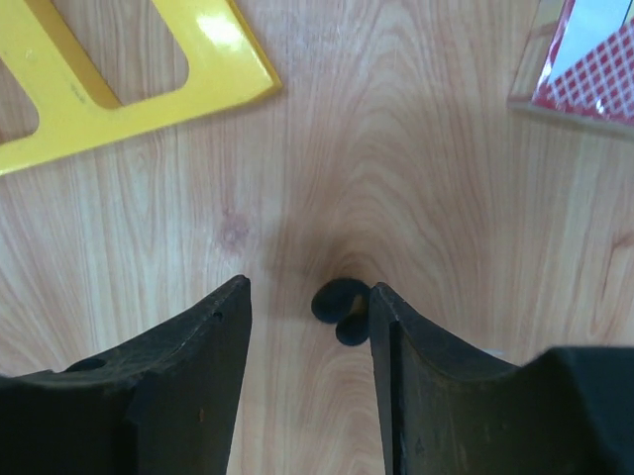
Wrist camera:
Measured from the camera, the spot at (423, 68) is 13.7 centimetres away.
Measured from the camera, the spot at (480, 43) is 13.3 centimetres away.
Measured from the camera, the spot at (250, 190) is 15.6 centimetres away.
